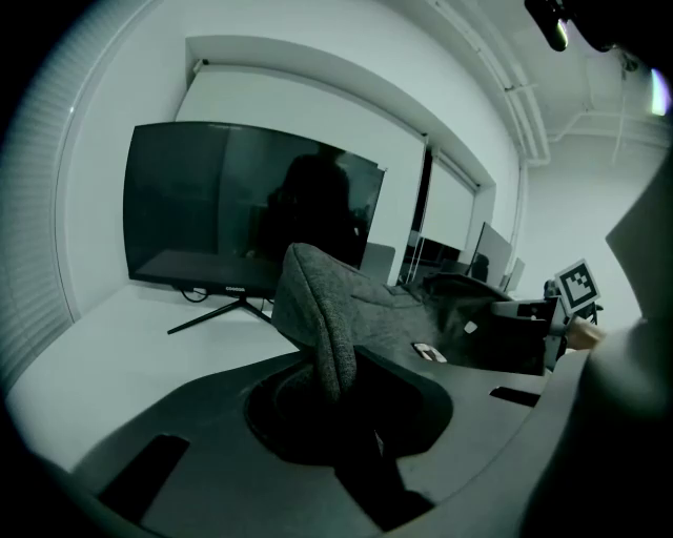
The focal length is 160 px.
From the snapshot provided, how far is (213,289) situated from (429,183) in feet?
4.023

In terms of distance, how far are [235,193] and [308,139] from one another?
0.610 ft

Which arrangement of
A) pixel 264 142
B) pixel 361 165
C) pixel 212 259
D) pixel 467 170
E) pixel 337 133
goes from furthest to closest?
pixel 467 170
pixel 337 133
pixel 361 165
pixel 212 259
pixel 264 142

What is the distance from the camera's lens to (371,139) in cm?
63.8

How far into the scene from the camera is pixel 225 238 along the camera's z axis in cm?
28.7

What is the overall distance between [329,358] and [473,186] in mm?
1744

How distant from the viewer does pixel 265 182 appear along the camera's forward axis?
0.277 metres

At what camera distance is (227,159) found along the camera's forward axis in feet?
0.771

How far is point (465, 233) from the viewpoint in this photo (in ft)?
3.922

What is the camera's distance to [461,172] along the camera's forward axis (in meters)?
0.957

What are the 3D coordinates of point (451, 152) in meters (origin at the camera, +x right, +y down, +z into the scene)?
(0.777, -0.805, 0.816)

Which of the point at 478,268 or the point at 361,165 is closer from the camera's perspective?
the point at 361,165

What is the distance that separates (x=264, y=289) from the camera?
35.7 cm

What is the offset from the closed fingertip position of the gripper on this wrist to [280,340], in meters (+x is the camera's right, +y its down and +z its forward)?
(-0.147, 0.118, 0.239)

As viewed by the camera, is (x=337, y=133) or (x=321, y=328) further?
(x=337, y=133)

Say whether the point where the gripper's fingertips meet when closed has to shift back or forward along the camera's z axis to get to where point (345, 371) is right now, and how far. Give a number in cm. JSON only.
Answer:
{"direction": "back", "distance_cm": 3.3}

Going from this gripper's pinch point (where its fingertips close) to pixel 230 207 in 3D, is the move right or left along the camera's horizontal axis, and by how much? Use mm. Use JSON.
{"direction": "left", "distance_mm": 223}

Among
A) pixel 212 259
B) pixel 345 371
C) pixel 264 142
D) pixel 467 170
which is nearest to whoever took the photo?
pixel 345 371

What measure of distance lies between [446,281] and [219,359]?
1.557ft

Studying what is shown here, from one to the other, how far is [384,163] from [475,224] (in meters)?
1.110

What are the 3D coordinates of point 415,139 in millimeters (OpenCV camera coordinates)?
(447, -758, 720)

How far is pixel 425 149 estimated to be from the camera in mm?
762

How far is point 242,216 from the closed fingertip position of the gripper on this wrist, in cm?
31.1

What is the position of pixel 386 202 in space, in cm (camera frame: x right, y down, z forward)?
(24.4, -34.4, 76.2)

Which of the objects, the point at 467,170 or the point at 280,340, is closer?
the point at 280,340

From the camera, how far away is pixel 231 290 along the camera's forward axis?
1.086 feet

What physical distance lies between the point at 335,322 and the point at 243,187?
31.9 cm
